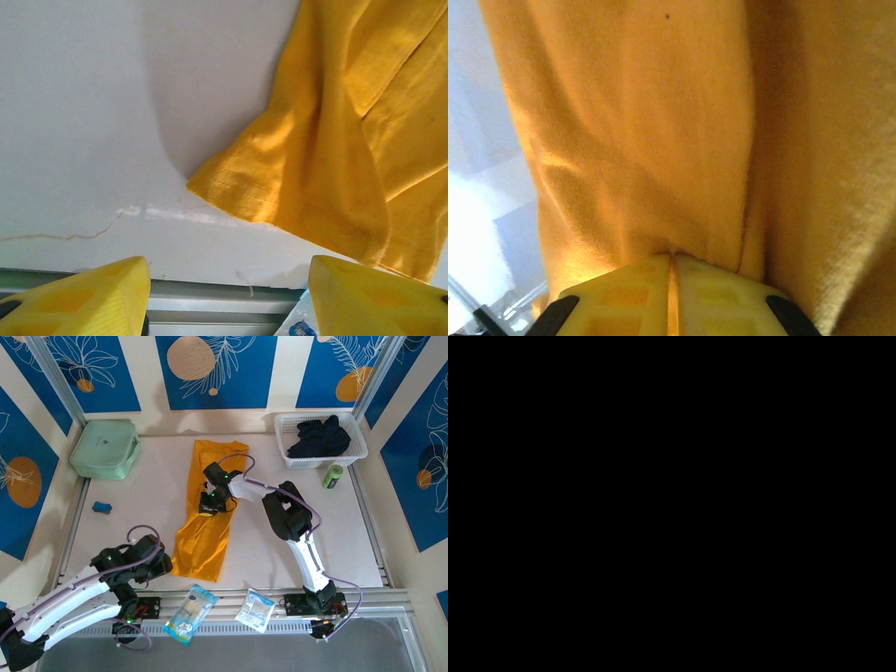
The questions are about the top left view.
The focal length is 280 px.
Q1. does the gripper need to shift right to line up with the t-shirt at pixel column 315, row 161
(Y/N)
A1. Y

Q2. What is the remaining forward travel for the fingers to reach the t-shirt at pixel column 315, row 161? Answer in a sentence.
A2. Along the tool axis, the t-shirt at pixel column 315, row 161 sits beyond the tool tip by 81 mm.

